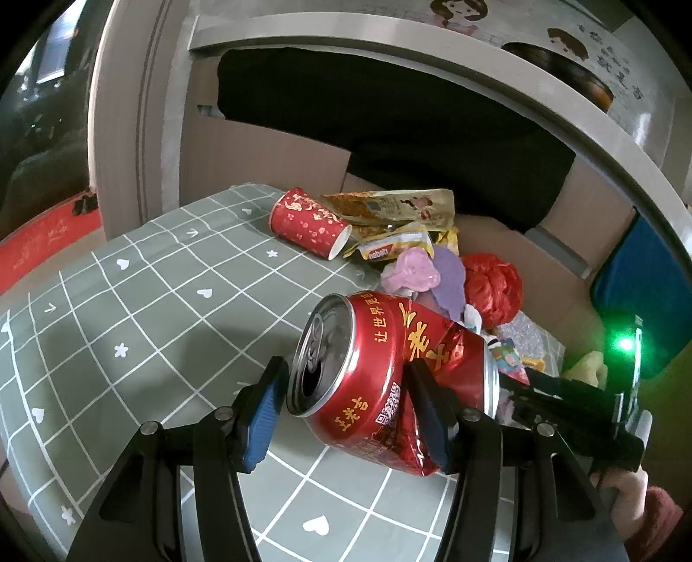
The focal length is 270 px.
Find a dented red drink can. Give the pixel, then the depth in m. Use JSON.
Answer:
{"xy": [389, 381], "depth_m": 0.101}

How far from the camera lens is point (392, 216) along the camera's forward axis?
0.336m

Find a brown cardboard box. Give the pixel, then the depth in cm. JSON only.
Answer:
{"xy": [268, 156], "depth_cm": 44.7}

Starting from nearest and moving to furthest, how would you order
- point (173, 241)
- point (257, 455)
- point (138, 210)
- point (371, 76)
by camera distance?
point (257, 455) → point (173, 241) → point (371, 76) → point (138, 210)

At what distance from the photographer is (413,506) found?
13.3cm

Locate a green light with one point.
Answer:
[624, 343]

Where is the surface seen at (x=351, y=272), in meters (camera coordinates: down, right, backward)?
(-0.023, 0.006, -0.319)

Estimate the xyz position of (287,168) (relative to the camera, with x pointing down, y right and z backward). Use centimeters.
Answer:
(-22.5, -10.8, -44.5)

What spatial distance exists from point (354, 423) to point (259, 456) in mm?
40

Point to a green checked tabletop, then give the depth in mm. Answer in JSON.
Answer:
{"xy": [129, 311], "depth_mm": 176}

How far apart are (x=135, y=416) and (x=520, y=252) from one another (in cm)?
48.6

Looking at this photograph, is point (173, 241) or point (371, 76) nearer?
point (173, 241)

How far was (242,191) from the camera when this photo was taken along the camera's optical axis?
1.310ft

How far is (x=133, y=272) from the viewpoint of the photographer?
0.208 metres

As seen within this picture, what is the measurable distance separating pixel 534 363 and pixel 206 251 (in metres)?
0.435

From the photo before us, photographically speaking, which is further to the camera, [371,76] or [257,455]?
[371,76]

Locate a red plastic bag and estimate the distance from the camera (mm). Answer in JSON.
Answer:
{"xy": [493, 285], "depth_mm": 301}

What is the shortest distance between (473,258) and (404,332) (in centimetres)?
27.4

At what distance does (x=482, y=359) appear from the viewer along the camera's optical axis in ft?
0.380

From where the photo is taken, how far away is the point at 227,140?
1.529ft

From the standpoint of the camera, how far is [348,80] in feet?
1.001

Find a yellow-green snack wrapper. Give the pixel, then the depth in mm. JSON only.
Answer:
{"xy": [398, 205], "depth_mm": 314}

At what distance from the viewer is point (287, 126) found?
0.397 metres
